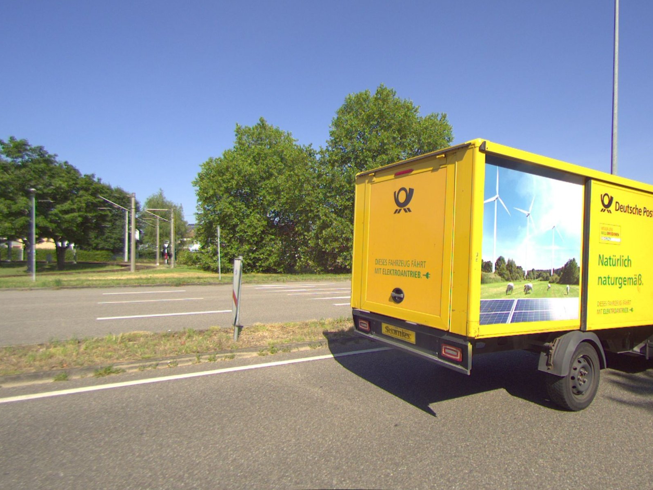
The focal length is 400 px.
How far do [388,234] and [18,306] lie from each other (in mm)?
11691

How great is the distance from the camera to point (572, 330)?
358 cm

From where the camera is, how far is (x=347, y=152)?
2.61 meters

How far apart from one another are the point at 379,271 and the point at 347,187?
22.2 inches

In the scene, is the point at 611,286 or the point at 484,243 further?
the point at 611,286

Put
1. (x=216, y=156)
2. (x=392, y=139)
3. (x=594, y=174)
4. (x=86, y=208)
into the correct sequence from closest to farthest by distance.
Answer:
(x=392, y=139)
(x=594, y=174)
(x=216, y=156)
(x=86, y=208)

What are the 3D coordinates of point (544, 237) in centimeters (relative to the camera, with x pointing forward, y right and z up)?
(340, 189, 7)

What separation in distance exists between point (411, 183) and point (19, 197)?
4494 centimetres

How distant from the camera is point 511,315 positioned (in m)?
3.23

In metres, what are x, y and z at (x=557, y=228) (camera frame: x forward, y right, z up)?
(3.52, 2.08, 0.14)

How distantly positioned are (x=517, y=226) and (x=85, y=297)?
1371cm

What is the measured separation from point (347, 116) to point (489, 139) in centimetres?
115

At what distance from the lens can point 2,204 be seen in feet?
118

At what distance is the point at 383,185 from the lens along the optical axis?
2663 millimetres

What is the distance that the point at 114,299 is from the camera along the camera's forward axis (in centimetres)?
1259

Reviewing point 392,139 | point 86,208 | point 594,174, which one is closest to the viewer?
point 392,139

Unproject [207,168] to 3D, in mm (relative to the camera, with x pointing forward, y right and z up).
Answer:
(45011, -12997, 8035)

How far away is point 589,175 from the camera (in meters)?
3.67

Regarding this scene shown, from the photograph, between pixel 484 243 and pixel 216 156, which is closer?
pixel 484 243

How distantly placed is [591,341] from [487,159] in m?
2.66

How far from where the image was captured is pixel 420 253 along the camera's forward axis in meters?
2.81

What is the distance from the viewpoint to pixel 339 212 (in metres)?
2.67

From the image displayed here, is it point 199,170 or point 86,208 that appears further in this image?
point 86,208
